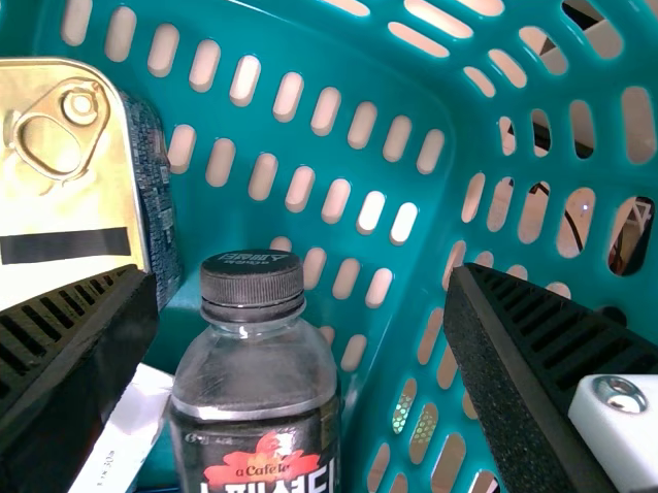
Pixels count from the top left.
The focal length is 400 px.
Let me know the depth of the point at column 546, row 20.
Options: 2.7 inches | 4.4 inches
4.4 inches
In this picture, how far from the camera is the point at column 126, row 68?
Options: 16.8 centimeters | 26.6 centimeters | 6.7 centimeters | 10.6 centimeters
16.8 centimeters
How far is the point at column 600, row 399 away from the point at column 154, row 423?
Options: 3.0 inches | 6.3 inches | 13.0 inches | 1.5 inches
6.3 inches
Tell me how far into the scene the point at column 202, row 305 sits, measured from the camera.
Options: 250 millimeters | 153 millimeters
153 millimeters
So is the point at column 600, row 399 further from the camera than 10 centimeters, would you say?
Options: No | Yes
No
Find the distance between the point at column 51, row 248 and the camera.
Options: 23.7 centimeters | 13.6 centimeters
13.6 centimeters
